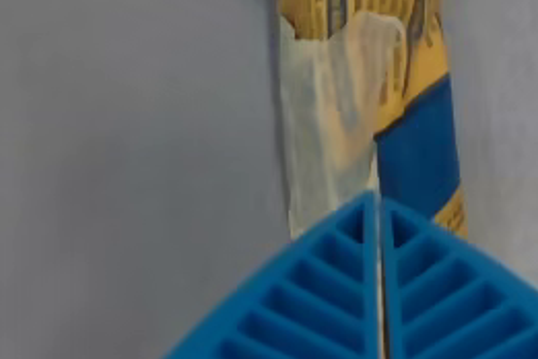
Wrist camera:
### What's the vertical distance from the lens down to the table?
It's 23.6 centimeters up.

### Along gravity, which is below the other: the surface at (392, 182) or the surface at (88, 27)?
The surface at (88, 27) is lower.

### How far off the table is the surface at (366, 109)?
Its height is 2.9 centimeters.

